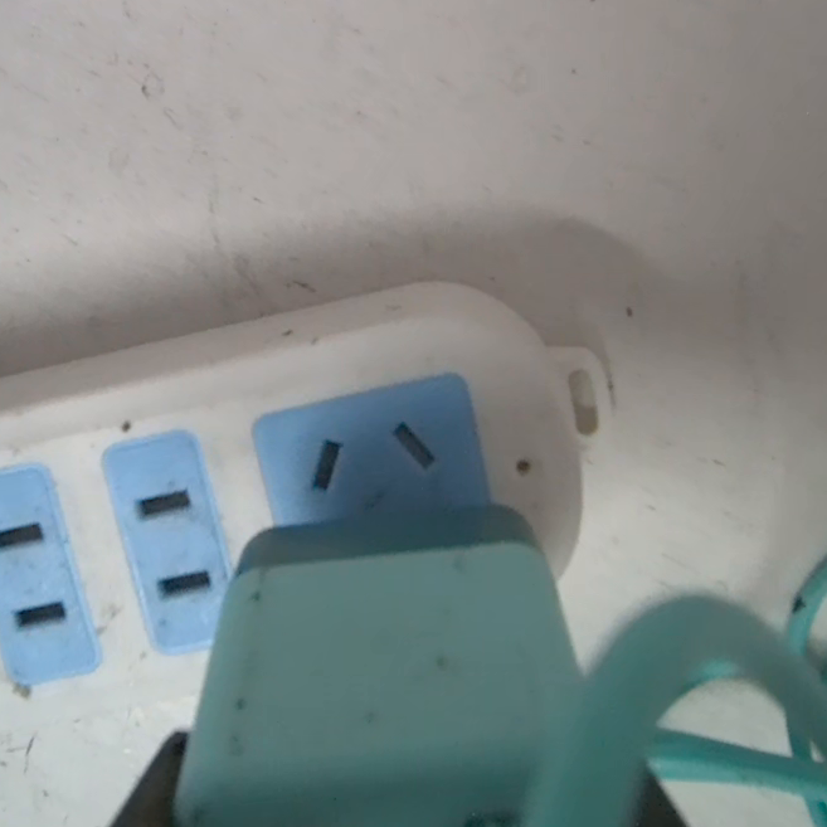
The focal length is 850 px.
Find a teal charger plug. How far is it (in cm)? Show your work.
Position in the image: (392, 684)
Edge pixels: (182, 774), (548, 736)
Apparent size = √((548 - 182)² + (774 - 736)²) = 368 px
Real size ≈ 3.4 cm
Distance from the camera = focal length × real size / apparent size = 850 × 3.4 / 368 = 7.9 cm
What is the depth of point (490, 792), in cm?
7.6
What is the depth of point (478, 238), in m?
0.154
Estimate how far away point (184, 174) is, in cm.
15.2
